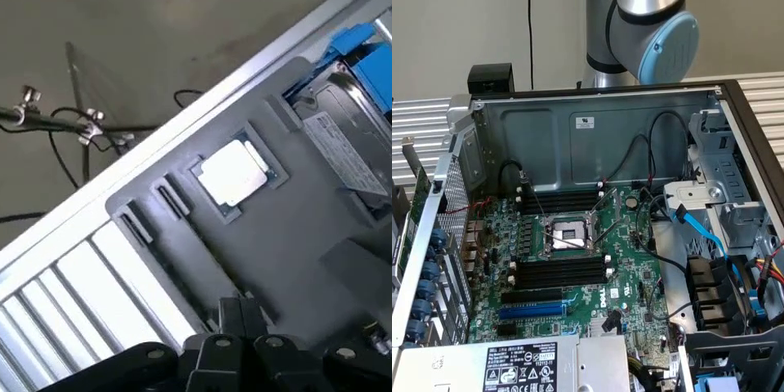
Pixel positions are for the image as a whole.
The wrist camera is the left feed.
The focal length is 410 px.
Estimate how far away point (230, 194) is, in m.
0.321
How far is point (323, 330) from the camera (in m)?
0.330
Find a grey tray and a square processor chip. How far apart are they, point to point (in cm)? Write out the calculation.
Grey tray: at (310, 246), depth ≈ 33.2 cm
Square processor chip: at (232, 172), depth ≈ 32.1 cm
Gap in the image plane ≈ 8.8 cm
Depth gap = 33.2 - 32.1 = 1.1 cm
Straight-line distance = √(gap in the image plane² + depth gap²) = √(8.8² + 1.1²) = 8.9 cm
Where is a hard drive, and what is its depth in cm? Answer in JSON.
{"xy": [362, 163], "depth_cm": 23.9}
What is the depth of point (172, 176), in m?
0.334
